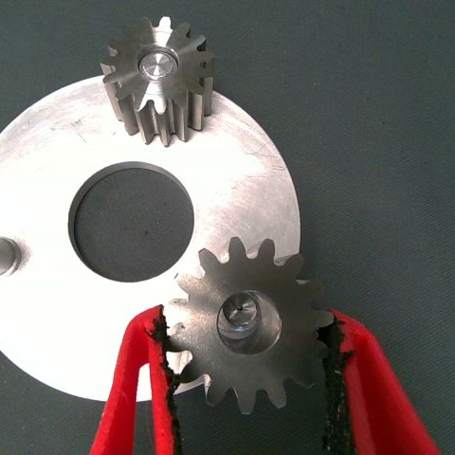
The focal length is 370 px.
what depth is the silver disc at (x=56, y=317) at The distance from the camera to the silver disc at (x=56, y=317) is 138 millimetres.
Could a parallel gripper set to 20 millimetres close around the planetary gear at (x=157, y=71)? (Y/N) N
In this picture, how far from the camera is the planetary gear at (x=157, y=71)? In this image, the depth of the planetary gear at (x=157, y=71) is roughly 135 millimetres.
